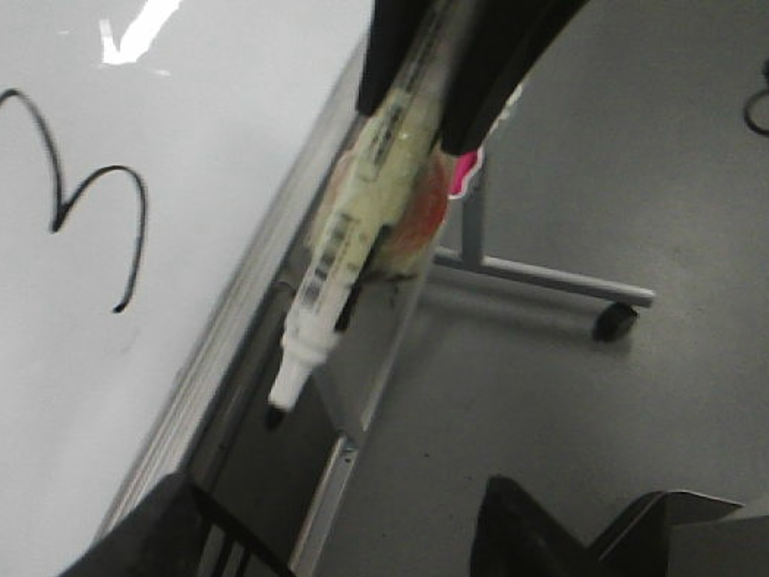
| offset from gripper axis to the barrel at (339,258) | Right 0.1 in and up 1.1 in. |
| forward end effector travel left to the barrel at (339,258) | 2.6 in. |
